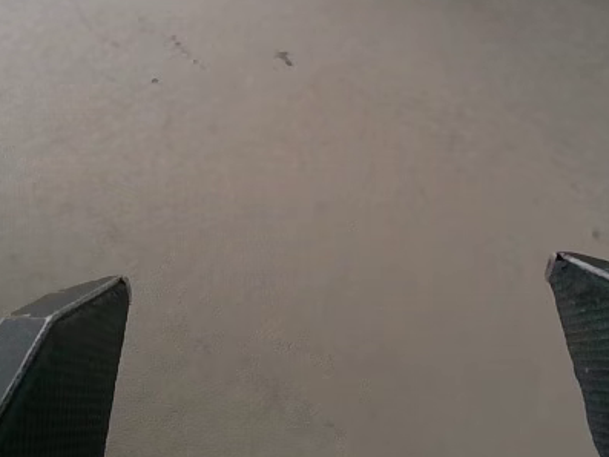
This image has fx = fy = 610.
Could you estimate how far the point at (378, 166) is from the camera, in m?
Around 0.198 m.
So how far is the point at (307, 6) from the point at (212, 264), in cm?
Around 14.9 cm.
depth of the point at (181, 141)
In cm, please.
Around 17.8 cm.
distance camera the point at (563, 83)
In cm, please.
Around 28.0 cm.
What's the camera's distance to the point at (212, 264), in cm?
Around 15.2 cm.
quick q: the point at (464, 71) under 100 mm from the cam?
Nope.
